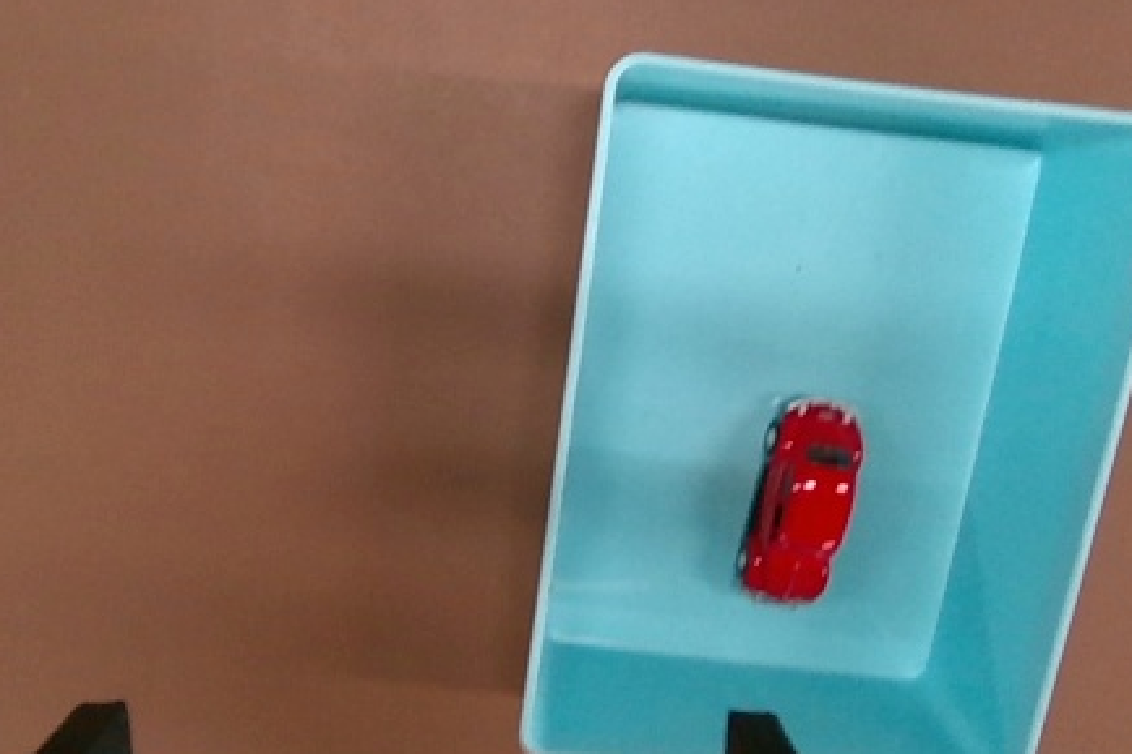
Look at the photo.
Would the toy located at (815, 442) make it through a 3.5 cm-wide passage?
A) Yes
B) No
B
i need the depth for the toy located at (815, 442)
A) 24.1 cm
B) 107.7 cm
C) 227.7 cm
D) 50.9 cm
D
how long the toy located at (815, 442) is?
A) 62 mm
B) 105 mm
B
